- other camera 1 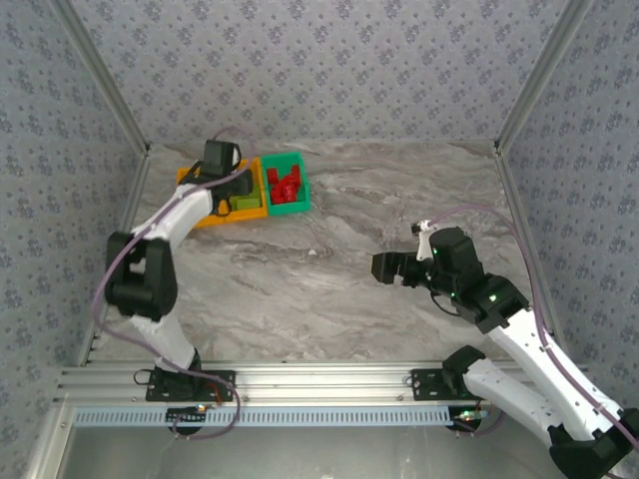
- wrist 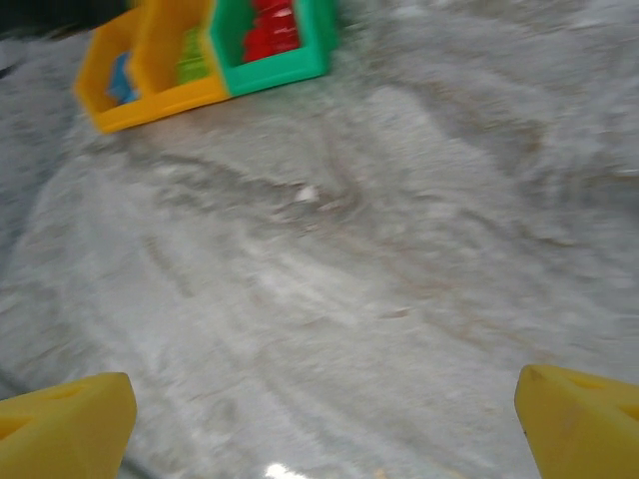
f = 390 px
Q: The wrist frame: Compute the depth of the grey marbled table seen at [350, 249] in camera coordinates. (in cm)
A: about 34.3 cm
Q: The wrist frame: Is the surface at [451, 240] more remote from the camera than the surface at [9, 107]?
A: nope
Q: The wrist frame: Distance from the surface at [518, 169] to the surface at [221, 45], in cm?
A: about 32.9 cm
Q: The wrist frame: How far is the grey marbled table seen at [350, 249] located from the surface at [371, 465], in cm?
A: about 16.7 cm
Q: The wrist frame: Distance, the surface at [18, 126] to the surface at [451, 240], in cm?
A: about 74.3 cm
